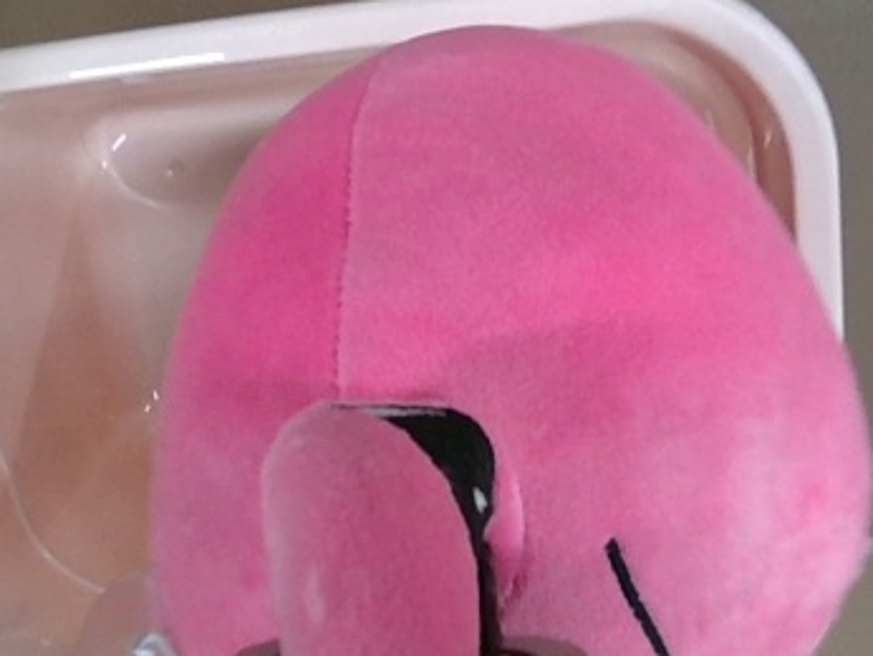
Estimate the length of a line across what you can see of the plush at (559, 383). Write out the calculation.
True span ≈ 14.7 cm
Edge pixels: (151, 536), (813, 289)
Apparent span = √((813 - 151)² + (536 - 289)²) = 707 px
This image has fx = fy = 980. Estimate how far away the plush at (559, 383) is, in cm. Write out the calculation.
Distance = focal length × true span / apparent span = 980 × 14.7 / 707 = 20.4 cm
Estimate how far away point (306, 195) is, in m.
0.192
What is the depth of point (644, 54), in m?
0.281
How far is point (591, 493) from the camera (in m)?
0.184
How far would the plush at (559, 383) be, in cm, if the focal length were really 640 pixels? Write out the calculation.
Distance = focal length × true span / apparent span = 640 × 14.7 / 707 = 13.3 cm
